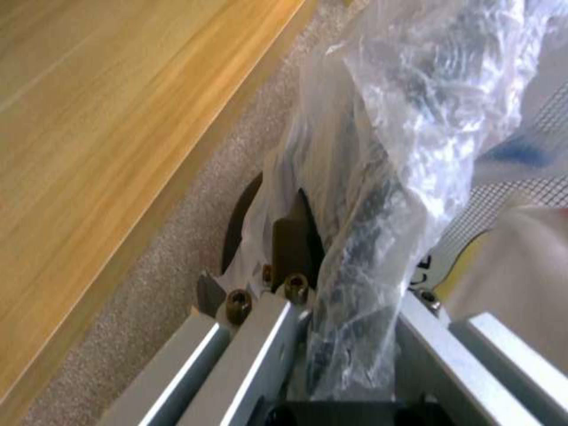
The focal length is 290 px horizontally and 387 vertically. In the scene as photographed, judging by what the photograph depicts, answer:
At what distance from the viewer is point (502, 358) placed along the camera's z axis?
0.073 meters

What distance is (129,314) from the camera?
12.49 inches

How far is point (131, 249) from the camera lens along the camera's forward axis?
282 millimetres

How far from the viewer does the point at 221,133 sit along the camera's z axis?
352mm

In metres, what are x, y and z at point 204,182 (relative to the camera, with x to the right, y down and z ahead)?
(-0.102, -0.031, 0.375)

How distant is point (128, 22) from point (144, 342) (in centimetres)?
25.5

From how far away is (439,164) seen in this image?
0.092m

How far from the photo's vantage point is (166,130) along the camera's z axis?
0.279 metres

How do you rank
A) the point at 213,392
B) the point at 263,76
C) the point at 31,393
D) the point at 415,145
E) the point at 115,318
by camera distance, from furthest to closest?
the point at 263,76
the point at 115,318
the point at 31,393
the point at 415,145
the point at 213,392

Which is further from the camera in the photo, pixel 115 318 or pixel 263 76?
pixel 263 76

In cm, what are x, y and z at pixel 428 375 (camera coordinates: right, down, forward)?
(3.8, 3.2, 7.5)

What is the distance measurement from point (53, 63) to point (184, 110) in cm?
11.6

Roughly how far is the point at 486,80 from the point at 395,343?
0.239 feet

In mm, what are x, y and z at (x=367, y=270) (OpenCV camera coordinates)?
(26, 13, 87)

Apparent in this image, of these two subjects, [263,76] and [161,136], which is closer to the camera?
[161,136]

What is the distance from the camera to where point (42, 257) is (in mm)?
222

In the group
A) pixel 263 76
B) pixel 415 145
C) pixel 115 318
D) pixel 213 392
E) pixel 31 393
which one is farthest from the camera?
pixel 263 76

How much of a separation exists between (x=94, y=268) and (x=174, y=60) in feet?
0.565

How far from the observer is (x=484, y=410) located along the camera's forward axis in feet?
0.198

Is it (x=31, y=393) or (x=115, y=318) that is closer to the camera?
(x=31, y=393)

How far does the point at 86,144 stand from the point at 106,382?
7.26 inches

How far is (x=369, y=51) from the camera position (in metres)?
0.109
